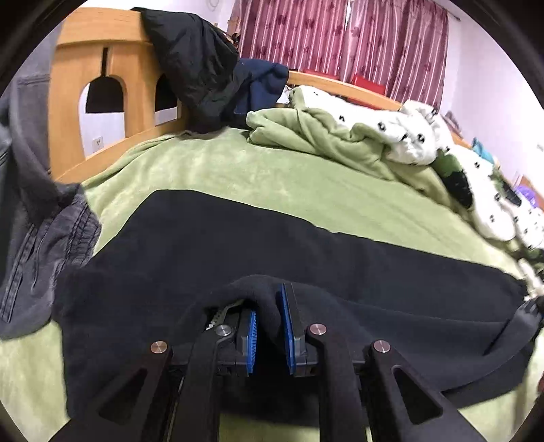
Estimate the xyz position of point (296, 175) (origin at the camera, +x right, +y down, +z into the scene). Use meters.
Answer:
(0.058, -0.125, 0.422)

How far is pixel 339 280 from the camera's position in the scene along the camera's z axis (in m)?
0.22

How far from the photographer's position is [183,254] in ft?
0.68

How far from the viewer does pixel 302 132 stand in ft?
1.75

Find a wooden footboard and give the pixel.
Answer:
[85, 68]

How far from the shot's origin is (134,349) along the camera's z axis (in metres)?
0.11

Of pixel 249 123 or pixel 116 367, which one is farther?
pixel 249 123

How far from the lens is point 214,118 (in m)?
0.52

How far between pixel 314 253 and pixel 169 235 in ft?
0.56

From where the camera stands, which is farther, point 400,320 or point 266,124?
point 266,124

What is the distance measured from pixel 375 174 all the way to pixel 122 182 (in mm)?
608

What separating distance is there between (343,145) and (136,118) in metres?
0.54

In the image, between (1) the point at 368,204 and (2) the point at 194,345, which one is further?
(1) the point at 368,204

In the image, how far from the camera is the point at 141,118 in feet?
1.31

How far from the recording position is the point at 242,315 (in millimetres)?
91

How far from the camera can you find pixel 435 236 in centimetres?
33.5

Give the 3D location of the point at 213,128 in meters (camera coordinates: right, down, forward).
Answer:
(-0.175, -0.341, 0.586)

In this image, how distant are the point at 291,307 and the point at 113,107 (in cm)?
57.1

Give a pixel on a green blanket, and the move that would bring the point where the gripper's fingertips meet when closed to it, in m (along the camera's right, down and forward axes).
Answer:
[237, 169], offset (-0.063, -0.169, 0.279)
